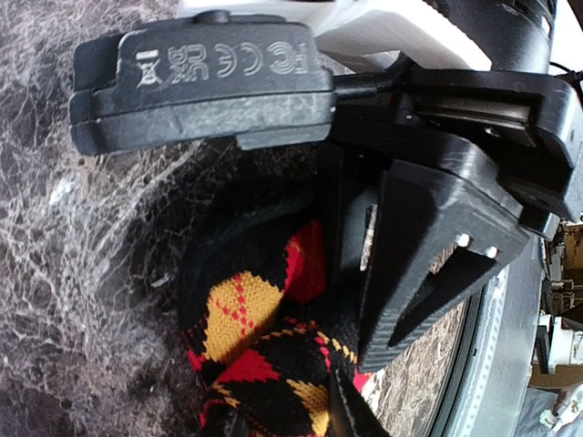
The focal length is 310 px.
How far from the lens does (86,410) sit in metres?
0.068

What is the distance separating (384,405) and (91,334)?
0.154 m

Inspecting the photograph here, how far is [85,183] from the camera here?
0.077 meters

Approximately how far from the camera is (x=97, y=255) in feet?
0.256

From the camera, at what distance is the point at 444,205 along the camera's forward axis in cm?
6.6

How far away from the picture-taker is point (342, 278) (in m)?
0.105

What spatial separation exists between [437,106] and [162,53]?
6.8 cm

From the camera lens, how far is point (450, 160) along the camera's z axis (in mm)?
64

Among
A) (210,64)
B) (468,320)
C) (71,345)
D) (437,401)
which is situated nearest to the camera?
(210,64)

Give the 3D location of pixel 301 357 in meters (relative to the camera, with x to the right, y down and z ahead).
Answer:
(0.005, 0.038, 0.081)

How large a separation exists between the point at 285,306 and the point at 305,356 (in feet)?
0.059

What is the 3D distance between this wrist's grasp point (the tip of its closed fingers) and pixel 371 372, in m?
0.033

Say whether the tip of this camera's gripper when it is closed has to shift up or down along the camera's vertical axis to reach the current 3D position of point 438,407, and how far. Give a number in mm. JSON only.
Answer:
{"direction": "down", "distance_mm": 91}

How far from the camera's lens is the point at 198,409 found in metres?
0.090

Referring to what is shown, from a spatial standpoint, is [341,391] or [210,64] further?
[341,391]

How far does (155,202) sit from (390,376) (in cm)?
15.0

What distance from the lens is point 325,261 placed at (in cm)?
10.7

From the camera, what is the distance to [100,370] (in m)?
0.073

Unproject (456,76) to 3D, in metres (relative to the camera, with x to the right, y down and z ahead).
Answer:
(0.045, -0.037, 0.067)

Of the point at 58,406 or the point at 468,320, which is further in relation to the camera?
the point at 468,320

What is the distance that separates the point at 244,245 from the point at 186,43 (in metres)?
0.059

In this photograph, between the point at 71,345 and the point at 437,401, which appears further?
the point at 437,401

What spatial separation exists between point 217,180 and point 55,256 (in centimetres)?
5.8

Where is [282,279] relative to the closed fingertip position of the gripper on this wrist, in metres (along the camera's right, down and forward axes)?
(-0.003, -0.036, 0.002)

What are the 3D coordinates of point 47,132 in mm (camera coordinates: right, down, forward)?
(-69, -25, 71)

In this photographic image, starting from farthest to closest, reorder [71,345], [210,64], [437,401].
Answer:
[437,401] → [71,345] → [210,64]

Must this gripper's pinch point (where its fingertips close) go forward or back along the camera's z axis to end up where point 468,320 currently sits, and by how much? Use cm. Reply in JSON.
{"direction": "forward", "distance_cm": 13.5}
